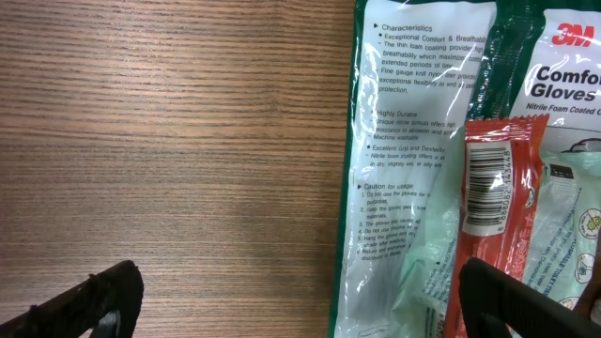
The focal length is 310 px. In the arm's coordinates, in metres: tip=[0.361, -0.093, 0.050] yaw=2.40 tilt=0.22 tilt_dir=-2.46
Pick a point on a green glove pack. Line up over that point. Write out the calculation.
Green glove pack: at (413, 141)
Spot straight below the gripper: (295, 207)
Error right in the image ~ 0.053 m
Error up in the image ~ 0.036 m
Image right, in the arm's axes = (cos(yaw), sin(yaw)) = (cos(2.40), sin(2.40)) = (-0.737, 0.675)
Image up, in the arm's axes = (-sin(yaw), cos(yaw)) = (-0.675, -0.737)
Move = error right * image right + error up * image up = 0.053 * (-0.737, 0.675) + 0.036 * (-0.675, -0.737) = (-0.063, 0.009) m
Goal = tip + move = (0.361, -0.093) + (-0.063, 0.009) = (0.298, -0.084) m
Distance to move = sqrt((-0.063)**2 + 0.009**2) = 0.064 m
Lined up before the move (within 0.02 m)? 0.064 >= 0.02, so no
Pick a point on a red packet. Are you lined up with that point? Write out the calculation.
Red packet: at (502, 207)
Spot straight below the gripper: (295, 207)
Error right in the image ~ 0.070 m
Error up in the image ~ 0.020 m
Image right, in the arm's axes = (cos(yaw), sin(yaw)) = (cos(2.40), sin(2.40)) = (-0.737, 0.675)
Image up, in the arm's axes = (-sin(yaw), cos(yaw)) = (-0.675, -0.737)
Move = error right * image right + error up * image up = 0.070 * (-0.737, 0.675) + 0.020 * (-0.675, -0.737) = (-0.065, 0.033) m
Goal = tip + move = (0.361, -0.093) + (-0.065, 0.033) = (0.296, -0.060) m
Distance to move = sqrt((-0.065)**2 + 0.033**2) = 0.073 m
Lined up (within 0.02 m)? 0.073 >= 0.02, so no
